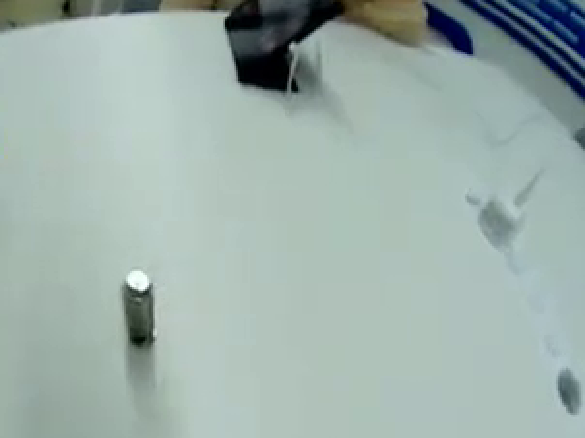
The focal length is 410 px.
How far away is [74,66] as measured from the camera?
1.403 feet

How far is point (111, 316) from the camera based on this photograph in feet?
0.73

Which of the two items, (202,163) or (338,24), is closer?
(202,163)

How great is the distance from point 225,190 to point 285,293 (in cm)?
10.2

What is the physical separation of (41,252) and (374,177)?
0.30m

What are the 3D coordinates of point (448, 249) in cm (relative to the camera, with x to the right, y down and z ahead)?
(14.2, 2.0, 34.8)

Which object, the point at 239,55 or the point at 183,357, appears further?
the point at 239,55

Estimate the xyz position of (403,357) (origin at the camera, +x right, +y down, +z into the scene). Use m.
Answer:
(0.080, 0.088, 0.259)

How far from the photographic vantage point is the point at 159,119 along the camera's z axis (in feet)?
1.23

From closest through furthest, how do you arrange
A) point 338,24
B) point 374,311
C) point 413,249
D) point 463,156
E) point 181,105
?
point 374,311
point 413,249
point 181,105
point 463,156
point 338,24

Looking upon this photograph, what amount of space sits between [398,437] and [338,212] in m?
0.18

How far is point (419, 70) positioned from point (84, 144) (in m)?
0.56

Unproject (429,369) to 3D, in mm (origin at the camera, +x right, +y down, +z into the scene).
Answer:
(100, 96, 259)

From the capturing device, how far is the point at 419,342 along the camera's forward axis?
27.2 cm

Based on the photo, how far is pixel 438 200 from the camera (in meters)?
0.39

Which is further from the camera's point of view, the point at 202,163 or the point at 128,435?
the point at 202,163

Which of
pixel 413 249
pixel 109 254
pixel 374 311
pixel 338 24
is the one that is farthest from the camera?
pixel 338 24

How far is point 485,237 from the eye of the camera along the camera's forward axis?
380mm

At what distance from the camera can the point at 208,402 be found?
0.668ft

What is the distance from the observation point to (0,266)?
22.3 cm

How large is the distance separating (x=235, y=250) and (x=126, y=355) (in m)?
0.11

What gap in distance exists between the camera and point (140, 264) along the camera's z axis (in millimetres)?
254

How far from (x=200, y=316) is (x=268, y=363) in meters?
0.05
